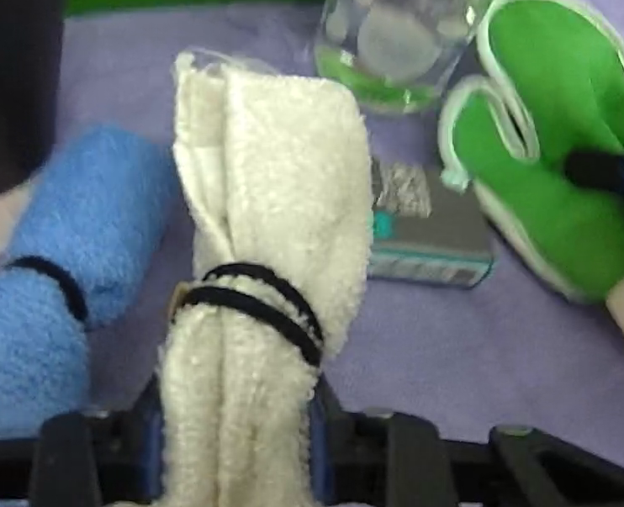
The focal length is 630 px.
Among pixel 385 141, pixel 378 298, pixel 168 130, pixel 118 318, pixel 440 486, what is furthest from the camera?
pixel 385 141

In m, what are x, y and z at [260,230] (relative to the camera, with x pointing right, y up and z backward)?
(-0.012, 0.005, -0.148)

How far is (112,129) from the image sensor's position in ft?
0.686

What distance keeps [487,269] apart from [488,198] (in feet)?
0.140

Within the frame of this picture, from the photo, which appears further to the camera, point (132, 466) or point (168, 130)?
point (168, 130)

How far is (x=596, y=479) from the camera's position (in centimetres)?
8.0

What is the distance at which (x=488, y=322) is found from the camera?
0.242m

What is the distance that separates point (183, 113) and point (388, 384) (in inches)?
4.63

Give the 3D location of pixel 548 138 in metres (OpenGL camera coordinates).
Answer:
(0.108, 0.051, -0.268)

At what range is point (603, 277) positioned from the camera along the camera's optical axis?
24.2 centimetres

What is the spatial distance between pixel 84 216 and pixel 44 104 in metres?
0.053

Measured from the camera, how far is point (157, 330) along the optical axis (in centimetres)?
20.9

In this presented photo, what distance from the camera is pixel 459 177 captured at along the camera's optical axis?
0.833 feet

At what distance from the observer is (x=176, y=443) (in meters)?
0.121

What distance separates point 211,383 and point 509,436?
6.2 cm

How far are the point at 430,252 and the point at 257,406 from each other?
0.394 ft

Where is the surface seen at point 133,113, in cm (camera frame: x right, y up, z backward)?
(-7.7, 6.0, -25.9)

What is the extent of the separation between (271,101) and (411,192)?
3.69 inches

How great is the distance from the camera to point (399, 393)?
0.217 metres

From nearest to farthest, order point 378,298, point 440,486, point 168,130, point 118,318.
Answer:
point 440,486
point 118,318
point 378,298
point 168,130

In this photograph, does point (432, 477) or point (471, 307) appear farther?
point (471, 307)

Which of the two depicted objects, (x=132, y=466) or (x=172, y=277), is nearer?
(x=132, y=466)

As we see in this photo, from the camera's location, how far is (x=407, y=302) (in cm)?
23.8
